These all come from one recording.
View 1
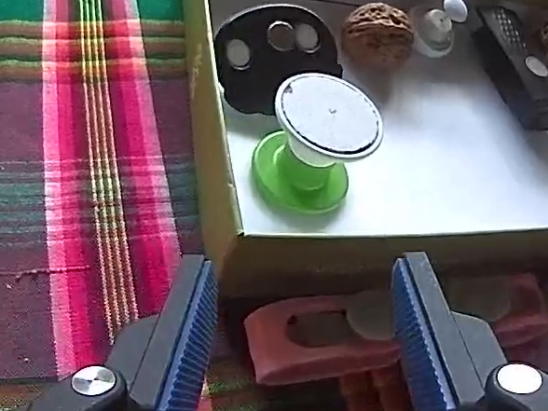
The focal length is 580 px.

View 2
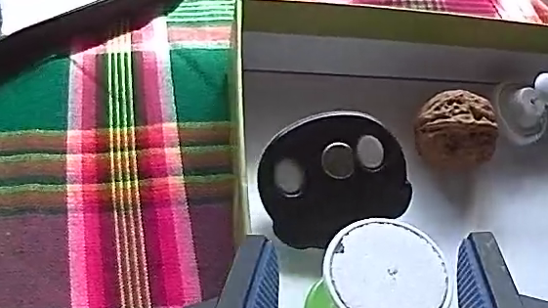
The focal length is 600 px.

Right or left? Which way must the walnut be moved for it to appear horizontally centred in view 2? Left
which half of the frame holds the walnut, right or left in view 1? Right
